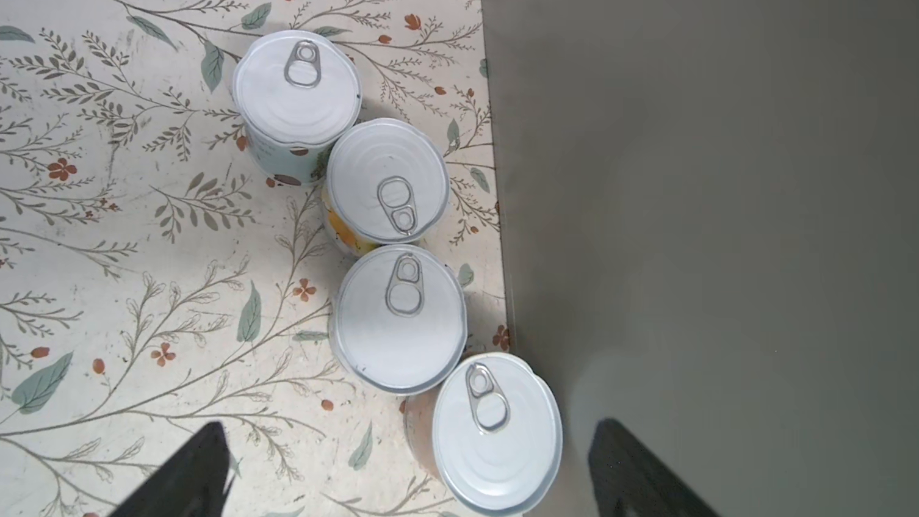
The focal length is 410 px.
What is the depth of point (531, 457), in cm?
22.0
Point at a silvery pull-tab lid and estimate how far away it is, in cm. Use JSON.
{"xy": [496, 414], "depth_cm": 22.3}
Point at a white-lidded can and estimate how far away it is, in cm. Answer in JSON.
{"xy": [296, 80], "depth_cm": 24.9}
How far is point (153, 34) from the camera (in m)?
0.30
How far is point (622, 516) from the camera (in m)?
0.08
